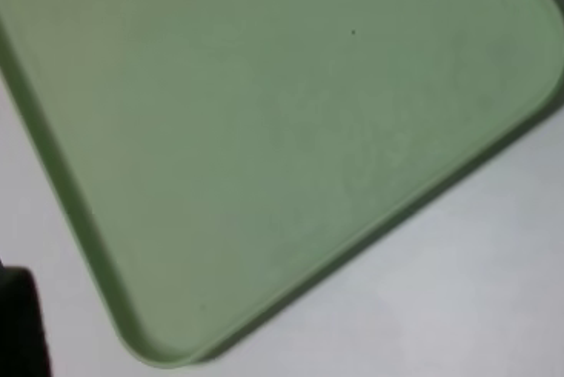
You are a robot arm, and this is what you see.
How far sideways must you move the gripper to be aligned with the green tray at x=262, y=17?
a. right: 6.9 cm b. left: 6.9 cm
b.
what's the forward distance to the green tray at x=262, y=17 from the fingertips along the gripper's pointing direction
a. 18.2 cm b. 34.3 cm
b.
